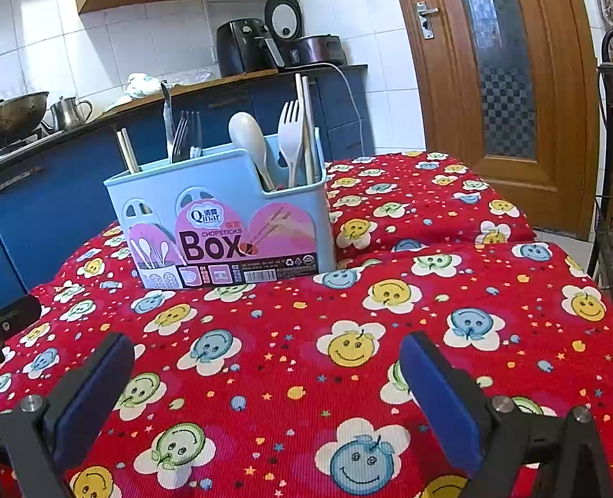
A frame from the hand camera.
Looking at this photo, what's the depth of pixel (38, 119) in centimeters? Round it.
Answer:
68 centimetres
Would you say pixel (184, 154) lies more than 67 centimetres from where the camera is? Yes or no?
Answer:
no
Give me the depth of pixel (264, 452). (Unit: centimeters) Round it.
Answer:
13 centimetres
